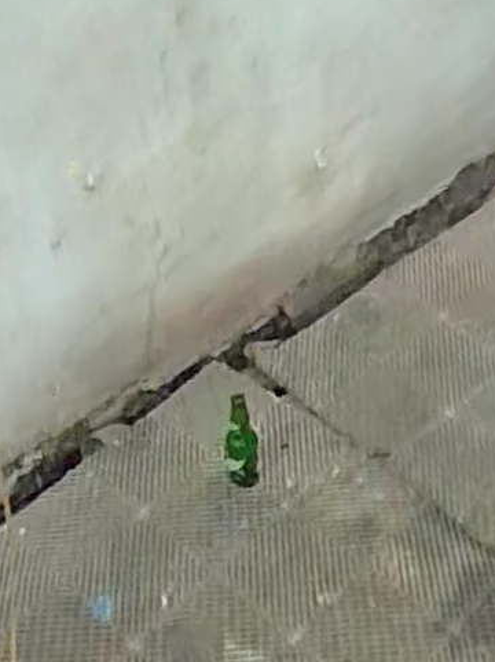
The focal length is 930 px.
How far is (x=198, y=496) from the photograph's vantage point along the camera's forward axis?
5.794 feet

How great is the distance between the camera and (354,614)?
61.68 inches

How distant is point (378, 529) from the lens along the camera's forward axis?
1654mm

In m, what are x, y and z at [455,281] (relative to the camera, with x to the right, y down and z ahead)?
(0.490, -0.113, 2.211)

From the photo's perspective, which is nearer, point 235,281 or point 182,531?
point 182,531

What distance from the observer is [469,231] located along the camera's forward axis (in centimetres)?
232.3

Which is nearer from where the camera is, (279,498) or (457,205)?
(279,498)

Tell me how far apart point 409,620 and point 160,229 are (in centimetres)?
83.3

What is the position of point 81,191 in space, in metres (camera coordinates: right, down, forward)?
(-0.281, -0.232, 1.605)

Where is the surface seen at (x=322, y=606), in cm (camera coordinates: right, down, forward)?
(13.1, 48.0, 157.8)

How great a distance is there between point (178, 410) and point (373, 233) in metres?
0.646

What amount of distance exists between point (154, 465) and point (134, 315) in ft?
0.991

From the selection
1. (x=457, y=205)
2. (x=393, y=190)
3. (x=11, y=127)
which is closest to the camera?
(x=11, y=127)

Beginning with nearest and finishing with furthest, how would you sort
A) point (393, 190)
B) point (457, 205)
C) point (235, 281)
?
point (235, 281)
point (393, 190)
point (457, 205)

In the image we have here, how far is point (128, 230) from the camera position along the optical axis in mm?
1704

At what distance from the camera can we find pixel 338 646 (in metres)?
1.535

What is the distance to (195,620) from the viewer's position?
1.580 m

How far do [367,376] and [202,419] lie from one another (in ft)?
1.175

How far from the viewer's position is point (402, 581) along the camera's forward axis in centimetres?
159.5

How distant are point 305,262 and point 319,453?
49.3 cm

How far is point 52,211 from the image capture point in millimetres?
1605

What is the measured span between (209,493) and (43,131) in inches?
28.14

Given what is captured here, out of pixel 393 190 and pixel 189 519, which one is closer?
pixel 189 519
